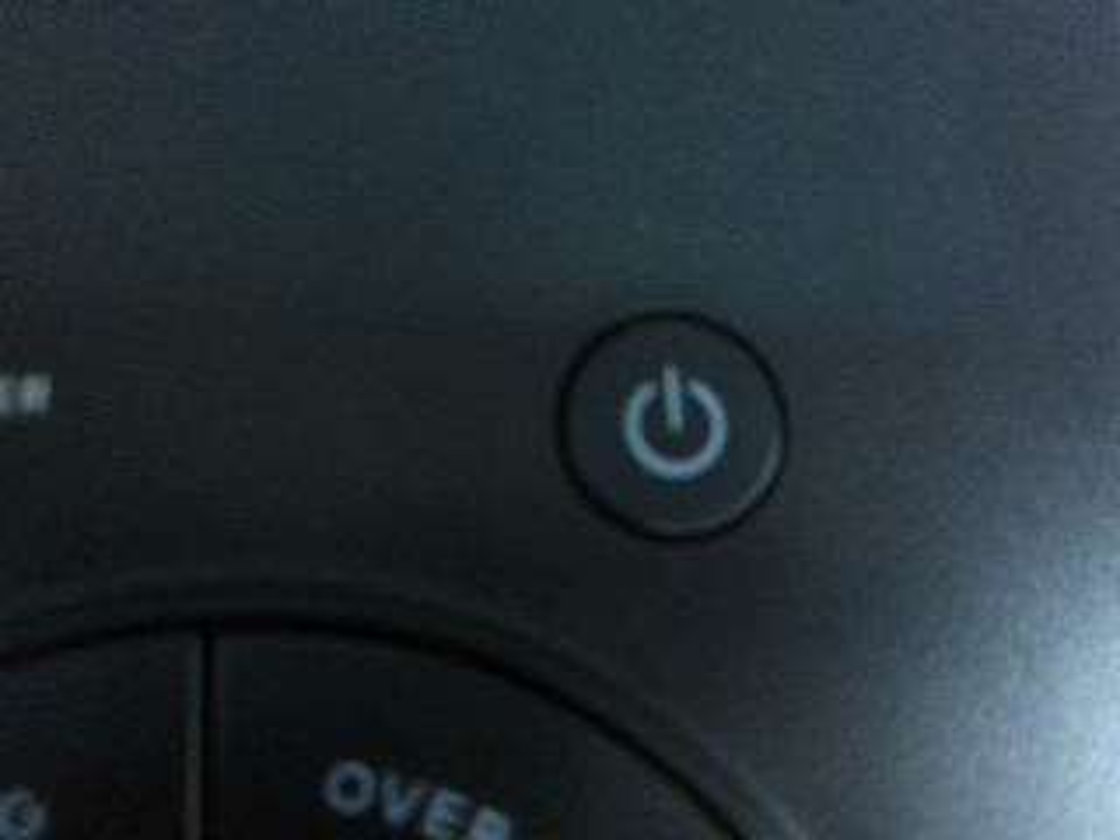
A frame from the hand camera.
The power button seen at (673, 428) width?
roughly 0.012 m
